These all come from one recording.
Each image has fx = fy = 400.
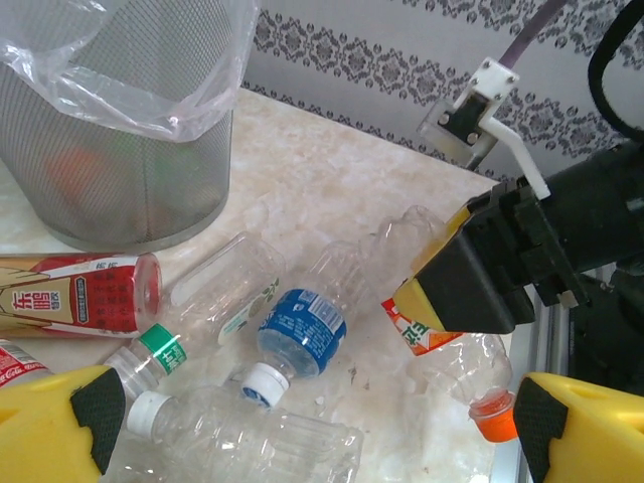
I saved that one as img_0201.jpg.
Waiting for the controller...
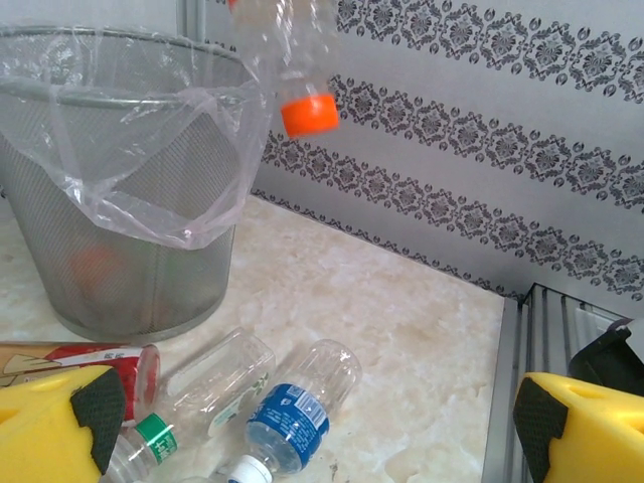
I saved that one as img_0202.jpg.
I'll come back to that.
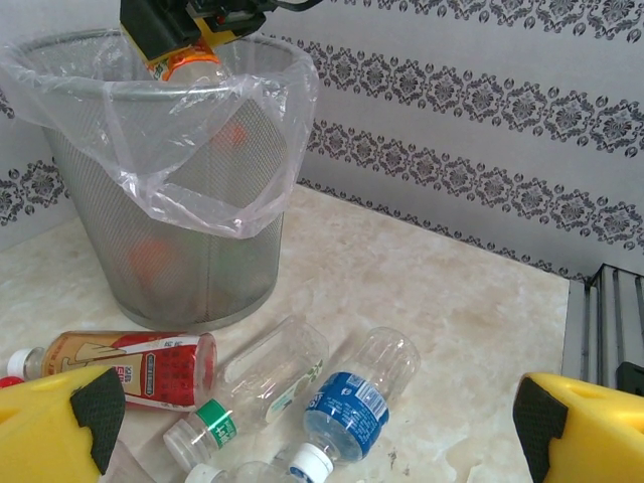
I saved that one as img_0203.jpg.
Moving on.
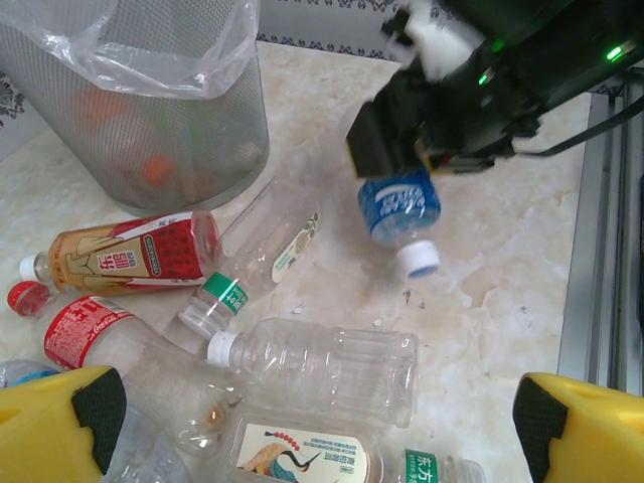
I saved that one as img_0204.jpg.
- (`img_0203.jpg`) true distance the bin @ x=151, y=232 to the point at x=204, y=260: 0.057m
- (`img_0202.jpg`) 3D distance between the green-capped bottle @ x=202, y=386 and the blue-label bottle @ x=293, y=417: 0.095m
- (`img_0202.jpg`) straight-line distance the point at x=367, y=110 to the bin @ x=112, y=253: 0.477m
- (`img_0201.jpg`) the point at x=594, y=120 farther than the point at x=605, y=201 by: 0.352m
